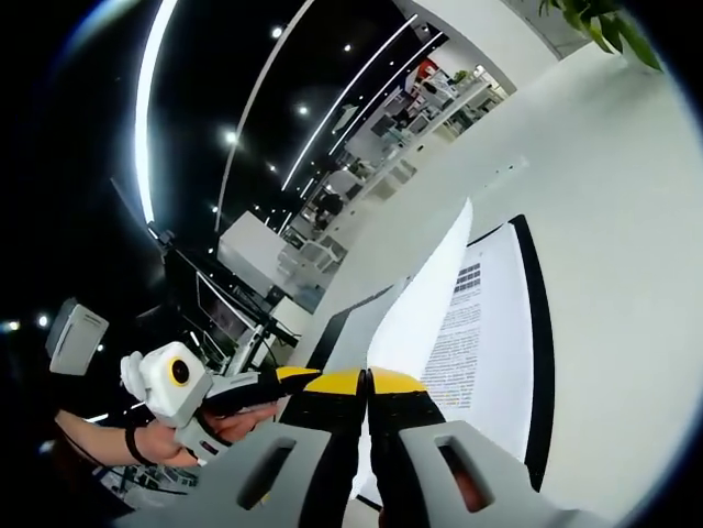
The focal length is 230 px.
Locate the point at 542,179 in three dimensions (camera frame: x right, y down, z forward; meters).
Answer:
(0.250, -0.123, 0.229)

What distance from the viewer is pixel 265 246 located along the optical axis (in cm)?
445.9

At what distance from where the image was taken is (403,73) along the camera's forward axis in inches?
162.10

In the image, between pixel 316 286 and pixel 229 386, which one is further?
pixel 316 286

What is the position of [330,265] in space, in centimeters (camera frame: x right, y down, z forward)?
(-45.6, -5.0, 350.4)

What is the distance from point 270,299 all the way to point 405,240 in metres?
4.581

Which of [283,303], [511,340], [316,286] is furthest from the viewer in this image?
[316,286]

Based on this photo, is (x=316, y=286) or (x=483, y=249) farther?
(x=316, y=286)

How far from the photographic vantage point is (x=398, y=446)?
0.170 feet

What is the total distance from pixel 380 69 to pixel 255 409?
6141 mm

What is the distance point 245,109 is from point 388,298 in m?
3.165

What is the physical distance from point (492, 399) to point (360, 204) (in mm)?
2707

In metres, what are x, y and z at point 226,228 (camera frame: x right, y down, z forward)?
(-2.885, -0.880, 4.382)

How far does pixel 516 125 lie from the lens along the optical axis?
38.8 centimetres

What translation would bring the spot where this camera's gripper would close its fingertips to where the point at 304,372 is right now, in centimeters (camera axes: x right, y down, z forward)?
(-6.1, 4.5, 9.3)

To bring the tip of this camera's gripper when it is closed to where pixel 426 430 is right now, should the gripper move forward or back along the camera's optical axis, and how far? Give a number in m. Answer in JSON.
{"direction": "back", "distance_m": 0.070}

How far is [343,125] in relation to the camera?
188.64 inches

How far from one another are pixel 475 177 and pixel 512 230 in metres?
0.250

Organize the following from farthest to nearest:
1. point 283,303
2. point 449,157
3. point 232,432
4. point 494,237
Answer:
1. point 283,303
2. point 449,157
3. point 494,237
4. point 232,432

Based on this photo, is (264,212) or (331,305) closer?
(331,305)

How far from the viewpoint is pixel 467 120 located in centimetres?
314.9

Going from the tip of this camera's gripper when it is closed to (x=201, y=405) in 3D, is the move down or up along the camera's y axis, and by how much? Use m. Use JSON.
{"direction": "down", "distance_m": 0.074}

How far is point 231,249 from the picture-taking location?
4151 mm

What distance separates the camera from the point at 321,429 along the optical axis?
0.058 metres

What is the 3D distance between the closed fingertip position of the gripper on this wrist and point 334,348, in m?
0.345

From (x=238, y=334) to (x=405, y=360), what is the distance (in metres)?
0.776

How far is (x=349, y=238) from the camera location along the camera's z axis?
2.971 metres
